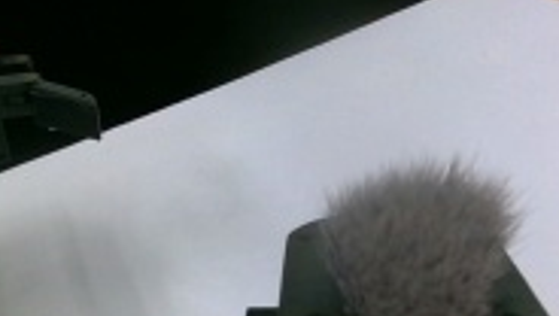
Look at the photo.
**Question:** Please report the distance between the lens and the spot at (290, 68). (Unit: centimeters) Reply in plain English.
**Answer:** About 57.9 centimeters from the camera.

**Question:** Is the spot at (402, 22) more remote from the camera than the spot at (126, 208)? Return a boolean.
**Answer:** true

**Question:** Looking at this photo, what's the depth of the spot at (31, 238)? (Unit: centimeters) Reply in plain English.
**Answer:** Estimated at 46.8 centimeters.

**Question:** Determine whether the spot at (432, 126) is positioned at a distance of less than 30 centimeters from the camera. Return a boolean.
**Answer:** false

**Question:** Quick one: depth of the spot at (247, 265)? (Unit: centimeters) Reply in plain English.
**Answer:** About 37.3 centimeters.

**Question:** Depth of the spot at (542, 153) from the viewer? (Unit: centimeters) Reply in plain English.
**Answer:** Somewhere near 37.9 centimeters.

